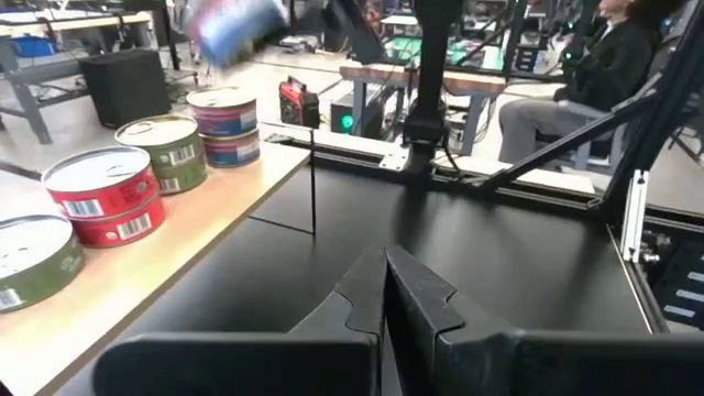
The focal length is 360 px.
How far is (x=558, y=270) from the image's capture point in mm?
538

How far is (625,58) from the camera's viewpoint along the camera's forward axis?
1.60 m

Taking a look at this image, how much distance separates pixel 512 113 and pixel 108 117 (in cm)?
320.2

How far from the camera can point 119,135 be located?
1.255ft

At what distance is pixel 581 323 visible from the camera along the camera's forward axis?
0.45 metres

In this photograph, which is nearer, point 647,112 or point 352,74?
point 647,112

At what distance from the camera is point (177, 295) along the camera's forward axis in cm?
47.7

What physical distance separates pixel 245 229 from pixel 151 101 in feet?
10.78

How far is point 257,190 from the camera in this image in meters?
0.42

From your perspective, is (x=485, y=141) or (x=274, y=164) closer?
(x=274, y=164)

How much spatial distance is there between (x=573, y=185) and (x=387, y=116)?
7.448 ft

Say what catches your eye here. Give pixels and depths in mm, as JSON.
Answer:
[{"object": "green tin", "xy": [32, 259], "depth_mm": 261}]

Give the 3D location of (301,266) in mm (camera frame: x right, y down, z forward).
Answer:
(-78, 97, 529)

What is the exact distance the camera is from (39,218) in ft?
0.98

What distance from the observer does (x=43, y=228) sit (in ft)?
0.95

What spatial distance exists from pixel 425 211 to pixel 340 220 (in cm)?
16.0

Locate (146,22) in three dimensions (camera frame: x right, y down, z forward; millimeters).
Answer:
(-2112, -1819, 3591)

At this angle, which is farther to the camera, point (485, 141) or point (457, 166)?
point (485, 141)
